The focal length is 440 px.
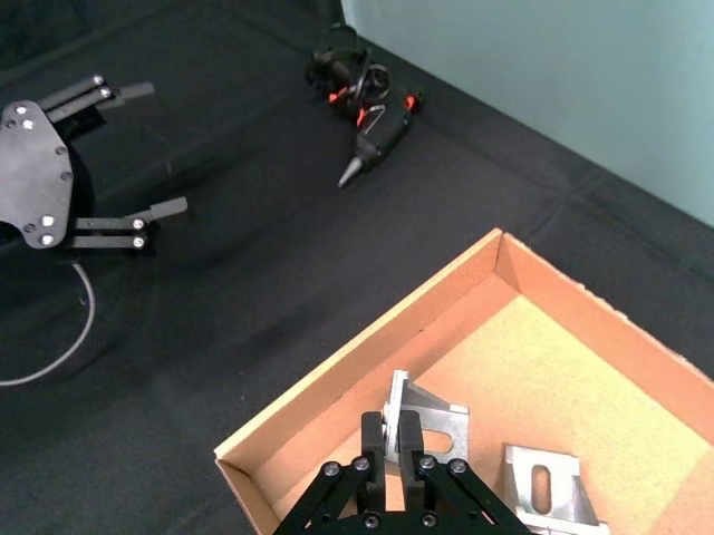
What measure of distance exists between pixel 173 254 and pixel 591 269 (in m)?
0.299

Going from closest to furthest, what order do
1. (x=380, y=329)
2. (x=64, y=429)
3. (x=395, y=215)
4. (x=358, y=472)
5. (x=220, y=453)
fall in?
1. (x=358, y=472)
2. (x=220, y=453)
3. (x=380, y=329)
4. (x=64, y=429)
5. (x=395, y=215)

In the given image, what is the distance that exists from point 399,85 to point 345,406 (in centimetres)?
27.0

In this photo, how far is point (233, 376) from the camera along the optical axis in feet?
0.901

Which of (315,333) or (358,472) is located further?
(315,333)

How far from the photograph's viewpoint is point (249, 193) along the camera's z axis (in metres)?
0.361

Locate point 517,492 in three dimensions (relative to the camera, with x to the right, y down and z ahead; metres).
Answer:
(0.077, 0.108, 0.210)

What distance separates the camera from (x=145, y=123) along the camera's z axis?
42.7 cm

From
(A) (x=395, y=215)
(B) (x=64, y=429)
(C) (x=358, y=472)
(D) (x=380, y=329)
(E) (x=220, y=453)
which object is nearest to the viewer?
(C) (x=358, y=472)

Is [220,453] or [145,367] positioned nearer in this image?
[220,453]

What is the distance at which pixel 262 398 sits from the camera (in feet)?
0.871

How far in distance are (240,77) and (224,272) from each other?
24.2 cm

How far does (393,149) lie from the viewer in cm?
37.0

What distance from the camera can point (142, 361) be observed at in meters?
0.287

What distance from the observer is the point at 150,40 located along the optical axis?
0.516 meters

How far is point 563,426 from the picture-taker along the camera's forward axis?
23.8cm

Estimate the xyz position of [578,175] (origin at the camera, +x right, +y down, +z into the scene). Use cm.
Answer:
(16.9, -7.1, 33.2)

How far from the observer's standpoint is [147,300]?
1.027 ft

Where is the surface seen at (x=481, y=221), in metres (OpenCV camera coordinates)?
(0.092, -0.035, 0.321)

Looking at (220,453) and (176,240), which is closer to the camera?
(220,453)

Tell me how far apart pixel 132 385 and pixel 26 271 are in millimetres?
148

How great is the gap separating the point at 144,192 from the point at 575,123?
60.5 centimetres

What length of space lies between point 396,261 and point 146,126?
0.290 metres
